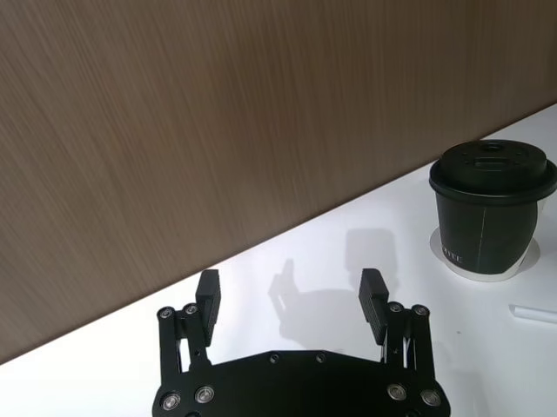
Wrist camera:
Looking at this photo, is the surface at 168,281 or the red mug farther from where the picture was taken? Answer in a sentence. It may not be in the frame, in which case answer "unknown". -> unknown
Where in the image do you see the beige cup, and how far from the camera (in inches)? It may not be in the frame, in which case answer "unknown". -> unknown
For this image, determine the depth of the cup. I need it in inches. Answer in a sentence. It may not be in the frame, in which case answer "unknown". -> The depth is 10.1 inches.
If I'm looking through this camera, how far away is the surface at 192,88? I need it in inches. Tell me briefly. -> Around 12.9 inches.
